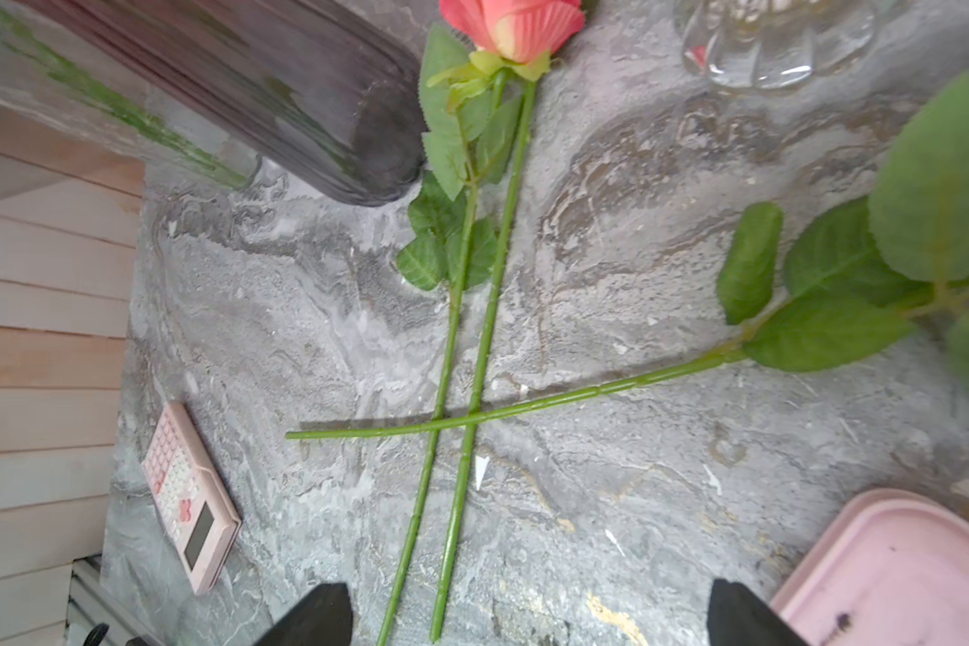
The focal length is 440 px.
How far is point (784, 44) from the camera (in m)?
0.183
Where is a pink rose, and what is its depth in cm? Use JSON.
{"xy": [512, 4], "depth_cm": 20.4}
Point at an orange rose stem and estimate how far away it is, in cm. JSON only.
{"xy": [529, 86], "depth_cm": 24.9}
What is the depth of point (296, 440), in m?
0.354
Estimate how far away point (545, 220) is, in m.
0.251
